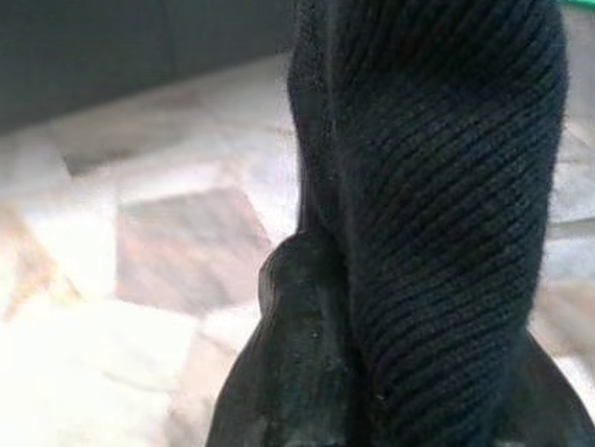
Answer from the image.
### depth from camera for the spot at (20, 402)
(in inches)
32

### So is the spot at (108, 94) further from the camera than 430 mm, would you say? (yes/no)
yes

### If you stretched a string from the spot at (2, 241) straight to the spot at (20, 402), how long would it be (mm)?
294

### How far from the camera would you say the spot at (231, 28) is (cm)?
88

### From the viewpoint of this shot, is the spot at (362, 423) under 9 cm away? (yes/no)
yes

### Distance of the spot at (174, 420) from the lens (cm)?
80

